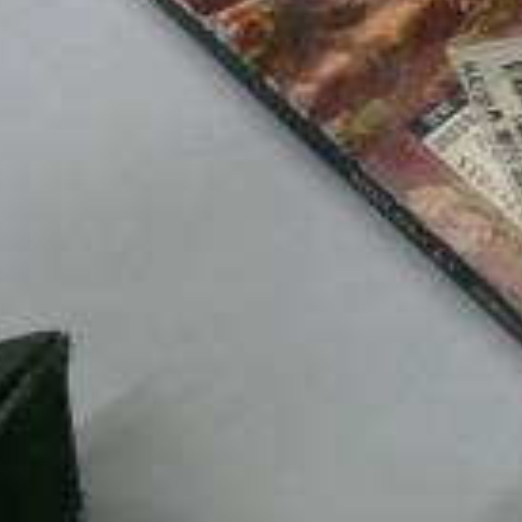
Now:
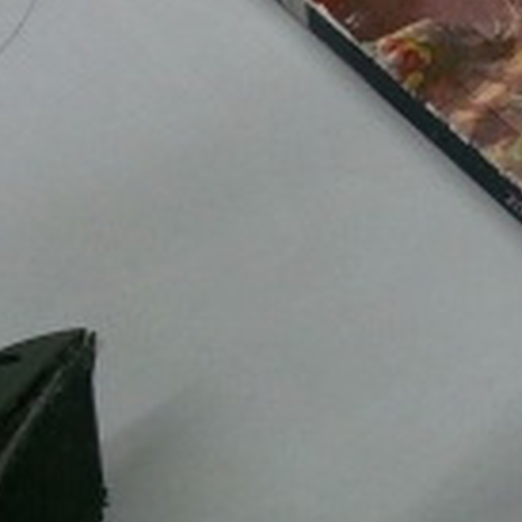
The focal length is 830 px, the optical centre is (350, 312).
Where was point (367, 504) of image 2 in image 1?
[173, 511]
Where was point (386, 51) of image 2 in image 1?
[226, 24]
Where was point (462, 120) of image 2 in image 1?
[302, 93]
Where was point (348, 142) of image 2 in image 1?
[188, 123]
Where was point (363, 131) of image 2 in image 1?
[205, 110]
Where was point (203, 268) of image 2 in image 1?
[20, 262]
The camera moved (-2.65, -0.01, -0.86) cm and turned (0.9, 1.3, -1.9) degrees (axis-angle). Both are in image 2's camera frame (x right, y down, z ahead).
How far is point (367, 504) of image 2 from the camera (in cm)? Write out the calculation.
In image 1: (173, 511)
Lens distortion: small
Without the rotation = (173, 511) rotated by (-0.9, -1.3, 1.9) degrees = (146, 520)
Parallax in x = 146 - 367 = -221 px
Pixels from centre = 146 - 350 = -204 px
Depth = (focal length * move right - pixels from centre * move ahead) / parallax = (830 * (-2.65) - (-204) * (-0.86)) / (-221) = (-2199.5 - 175.44) / (-221) = -2374.94 / (-221) = 10.7 cm
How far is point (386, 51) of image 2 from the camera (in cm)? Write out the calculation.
In image 1: (226, 24)
Lens distortion: small
Without the rotation = (226, 24) rotated by (-0.9, -1.3, 1.9) degrees = (217, 33)
Parallax in x = 217 - 386 = -169 px
Pixels from centre = 217 - 350 = -133 px
Depth = (focal length * move right - pixels from centre * move ahead) / parallax = (830 * (-2.65) - (-133) * (-0.86)) / (-169) = (-2199.5 - 114.38) / (-169) = -2313.88 / (-169) = 13.7 cm
